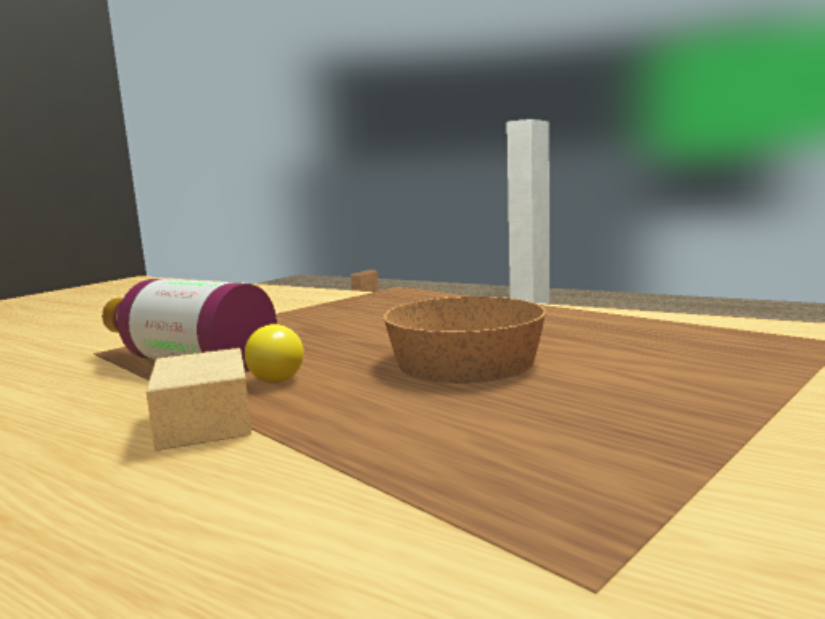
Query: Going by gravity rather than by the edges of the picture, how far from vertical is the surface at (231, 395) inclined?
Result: approximately 0°
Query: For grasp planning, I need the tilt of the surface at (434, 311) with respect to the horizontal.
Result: approximately 78°
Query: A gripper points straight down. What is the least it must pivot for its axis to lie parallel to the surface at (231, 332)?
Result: approximately 0°
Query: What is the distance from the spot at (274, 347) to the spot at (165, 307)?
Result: approximately 4.0in
